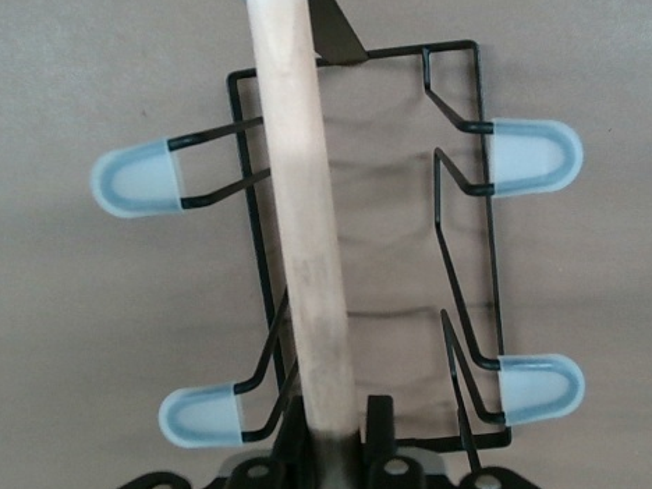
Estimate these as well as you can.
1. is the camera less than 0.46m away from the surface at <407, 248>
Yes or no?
Yes
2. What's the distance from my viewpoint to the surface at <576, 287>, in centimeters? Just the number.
29.1
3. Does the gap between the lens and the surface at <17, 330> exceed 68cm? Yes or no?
No
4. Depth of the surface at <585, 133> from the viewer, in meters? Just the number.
0.271
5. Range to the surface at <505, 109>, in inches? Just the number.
10.8
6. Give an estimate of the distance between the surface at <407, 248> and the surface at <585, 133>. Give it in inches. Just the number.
4.5
